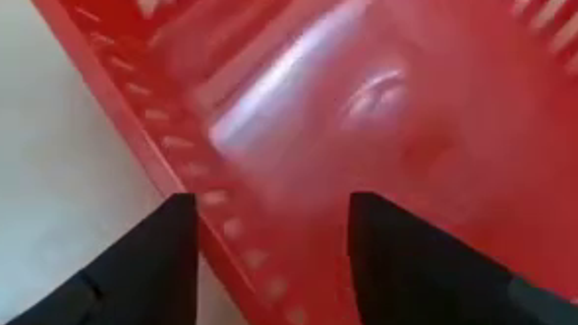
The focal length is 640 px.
How far into the scene is the surface at (213, 290), counting from the camera?
1. 3.5 cm
2. 7.5 cm
3. 15.9 cm
3.
Which is closer to the camera if you compare the surface at (166, 219) and the surface at (407, 77)?
1. the surface at (407, 77)
2. the surface at (166, 219)
2.
What's the depth of the surface at (38, 182) in this frame?
1. 8.6 cm
2. 15.6 cm
2.
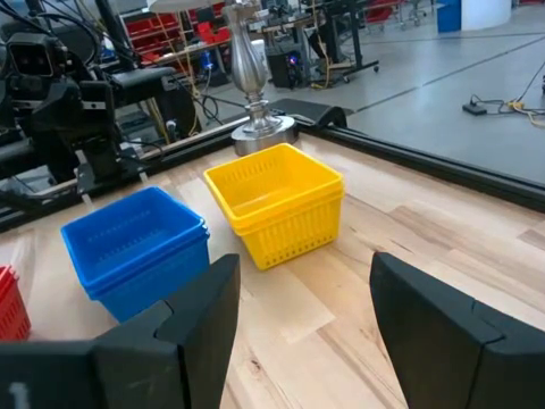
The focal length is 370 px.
How far into the scene is the surface at (489, 325), counting from the camera?
1. 3.8 cm
2. 6.5 cm
3. 11.2 cm
4. 19.1 cm
2.
Which is closer to the camera if you compare the surface at (142, 353) and the surface at (394, 32)?
1. the surface at (394, 32)
2. the surface at (142, 353)
2.
What's the depth of the surface at (343, 289) in this frame?
1. 15.9 cm
2. 32.1 cm
3. 64.6 cm
2.
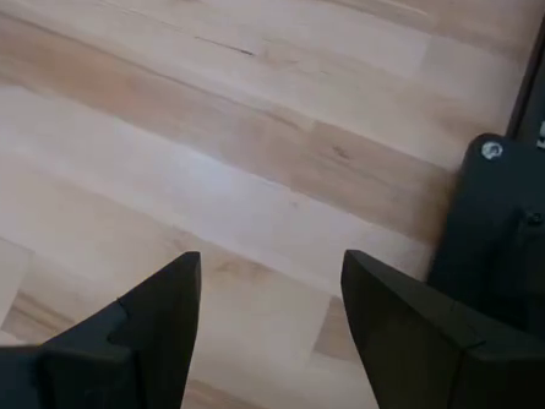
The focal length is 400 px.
How far into the scene is the surface at (259, 333), counting from the camera?
1. 6.3 cm
2. 20.9 cm
3. 11.4 cm
2.
What's the depth of the surface at (246, 235) in this frame?
1. 33.2 cm
2. 21.6 cm
2.
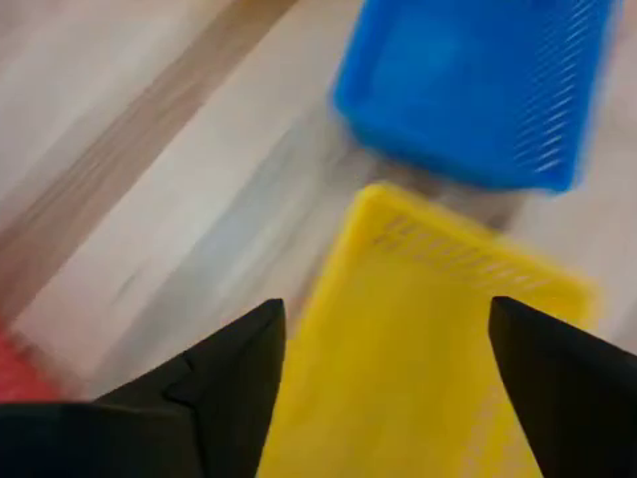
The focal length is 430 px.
How far into the scene is the surface at (617, 450), counting from the camera?
1. 6.0 cm
2. 10.3 cm
1.
What's the depth of the surface at (354, 412) in this frame?
1. 9.7 cm
2. 21.3 cm
3. 14.4 cm
4. 6.5 cm
2.
